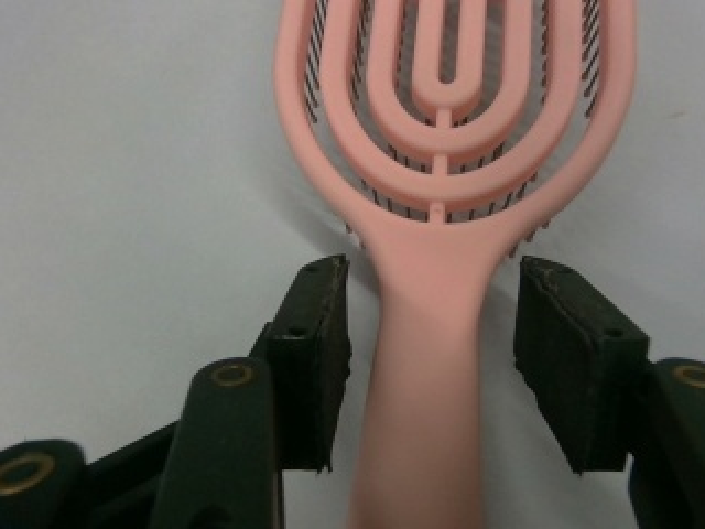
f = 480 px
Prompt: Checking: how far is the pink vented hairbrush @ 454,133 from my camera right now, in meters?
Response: 0.087 m

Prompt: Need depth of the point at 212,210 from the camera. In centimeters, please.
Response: 12.8 cm

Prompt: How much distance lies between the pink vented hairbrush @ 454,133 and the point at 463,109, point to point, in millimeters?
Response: 6 mm

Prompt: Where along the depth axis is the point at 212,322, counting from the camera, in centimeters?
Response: 12.0 cm

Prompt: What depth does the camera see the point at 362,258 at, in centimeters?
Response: 12.1 cm

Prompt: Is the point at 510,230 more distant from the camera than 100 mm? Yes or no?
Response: No

